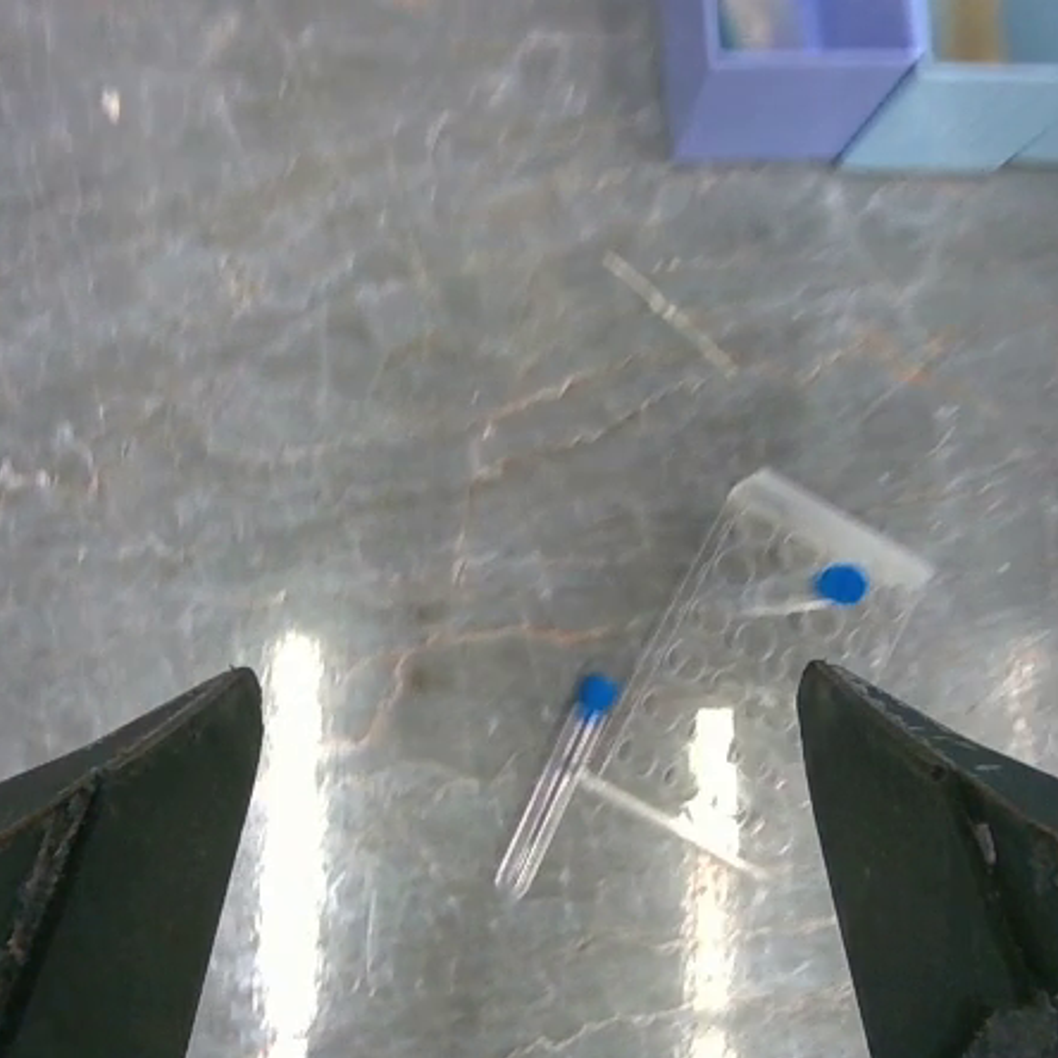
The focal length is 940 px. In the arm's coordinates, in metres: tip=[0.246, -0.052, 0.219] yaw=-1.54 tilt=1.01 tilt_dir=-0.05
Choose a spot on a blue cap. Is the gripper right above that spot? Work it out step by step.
Blue cap: pixel (842, 582)
Where the gripper would land: (471, 693)
Error right in the image: about 0.110 m
Error up in the image: about 0.033 m
Image right, in the arm's axes = (cos(yaw), sin(yaw)) = (cos(-1.54), sin(-1.54)) = (0.031, -1.000)
Image up, in the arm's axes = (-sin(yaw), cos(yaw)) = (1.000, 0.031)
Move = error right * image right + error up * image up = 0.110 * (0.031, -1.000) + 0.033 * (1.000, 0.031) = (0.036, -0.109) m
Target = tip + move = (0.246, -0.052) + (0.036, -0.109) = (0.282, -0.161) m
Distance to move = sqrt(0.036^2 + (-0.109)^2) = 0.115 m
Lined up (within 0.02 m)? 0.115 >= 0.02, so no
